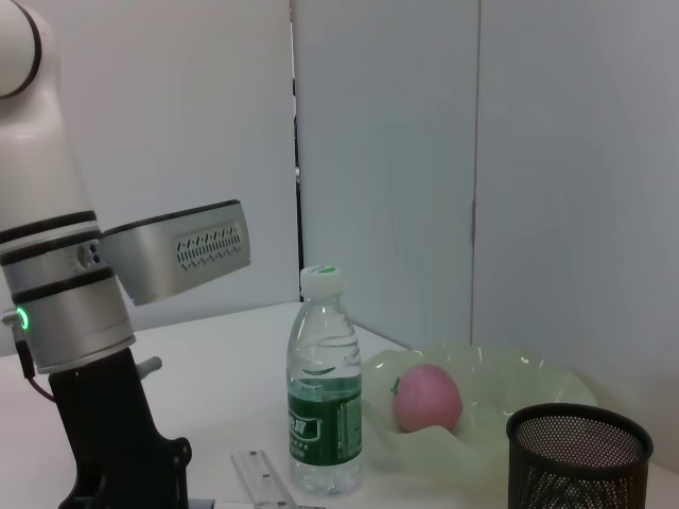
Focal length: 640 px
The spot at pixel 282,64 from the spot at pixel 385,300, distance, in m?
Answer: 0.391
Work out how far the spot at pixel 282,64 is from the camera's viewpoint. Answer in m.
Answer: 0.965
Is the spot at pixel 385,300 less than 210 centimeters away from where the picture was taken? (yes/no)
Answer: Yes
